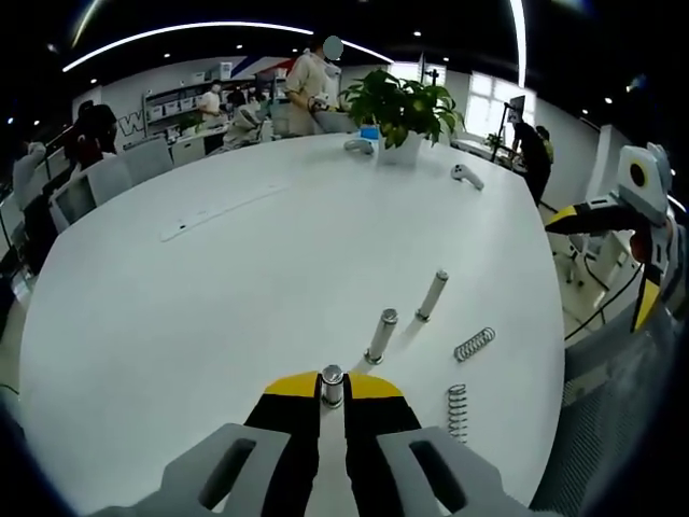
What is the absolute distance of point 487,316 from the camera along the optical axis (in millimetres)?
219

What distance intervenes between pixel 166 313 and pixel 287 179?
0.418 metres

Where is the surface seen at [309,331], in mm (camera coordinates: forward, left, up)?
(200, 26, -57)

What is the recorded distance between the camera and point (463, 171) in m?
0.621

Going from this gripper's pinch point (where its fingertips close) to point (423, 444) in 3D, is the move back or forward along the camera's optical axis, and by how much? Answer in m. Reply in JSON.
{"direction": "back", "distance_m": 0.064}

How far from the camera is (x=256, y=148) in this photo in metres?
0.864

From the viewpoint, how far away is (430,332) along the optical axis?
8.01 inches

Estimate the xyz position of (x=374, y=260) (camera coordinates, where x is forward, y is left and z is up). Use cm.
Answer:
(28.6, -4.5, 1.0)

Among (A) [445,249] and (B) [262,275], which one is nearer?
(B) [262,275]

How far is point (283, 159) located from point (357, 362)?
679 mm

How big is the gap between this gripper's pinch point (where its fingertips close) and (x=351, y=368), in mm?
64

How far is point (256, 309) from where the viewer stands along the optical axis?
0.704 ft

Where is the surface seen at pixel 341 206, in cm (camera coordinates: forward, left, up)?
(40.2, -0.6, 11.2)

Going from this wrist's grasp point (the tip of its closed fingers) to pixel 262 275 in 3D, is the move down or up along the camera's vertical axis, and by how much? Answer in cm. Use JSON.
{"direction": "up", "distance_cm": 5.0}

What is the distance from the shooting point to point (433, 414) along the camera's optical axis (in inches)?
5.57

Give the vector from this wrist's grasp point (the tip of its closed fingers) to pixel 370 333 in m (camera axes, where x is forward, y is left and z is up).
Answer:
(0.087, -0.026, -0.001)

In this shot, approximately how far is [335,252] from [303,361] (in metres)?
0.154

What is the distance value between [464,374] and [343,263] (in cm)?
18.4

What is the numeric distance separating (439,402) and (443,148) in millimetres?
1651

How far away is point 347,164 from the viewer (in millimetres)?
644

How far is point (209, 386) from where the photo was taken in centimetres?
14.7

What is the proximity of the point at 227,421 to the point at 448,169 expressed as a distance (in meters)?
0.951

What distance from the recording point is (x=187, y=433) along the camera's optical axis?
0.111 m

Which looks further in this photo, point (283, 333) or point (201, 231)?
point (201, 231)

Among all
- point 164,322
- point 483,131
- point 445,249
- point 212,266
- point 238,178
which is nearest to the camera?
point 164,322

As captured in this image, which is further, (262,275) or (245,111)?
(245,111)

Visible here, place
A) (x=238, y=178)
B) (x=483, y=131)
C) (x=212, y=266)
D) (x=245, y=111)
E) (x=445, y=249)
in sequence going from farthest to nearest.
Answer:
(x=483, y=131)
(x=245, y=111)
(x=238, y=178)
(x=445, y=249)
(x=212, y=266)
